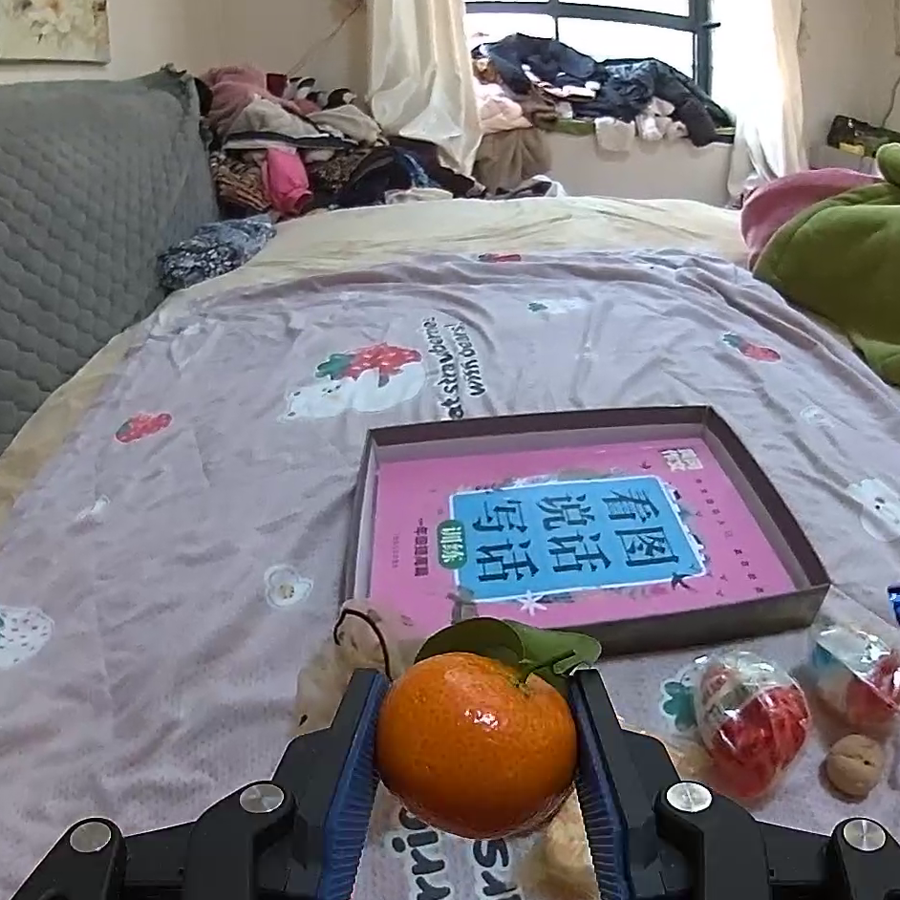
<question>Measure the width of the orange snack from the image. No need to be exact. Reply in plain English.</question>
<answer>4cm or so.</answer>
<question>Compute the depth of the orange snack in camera coordinates. No need to be exact. Reply in plain English.</question>
<answer>That's 9cm.</answer>
